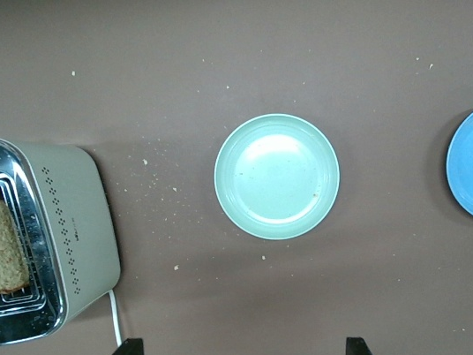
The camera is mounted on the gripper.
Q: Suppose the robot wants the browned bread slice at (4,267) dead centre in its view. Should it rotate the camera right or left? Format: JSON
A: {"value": "left"}
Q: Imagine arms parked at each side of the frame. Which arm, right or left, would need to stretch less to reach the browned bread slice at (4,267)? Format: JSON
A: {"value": "left"}
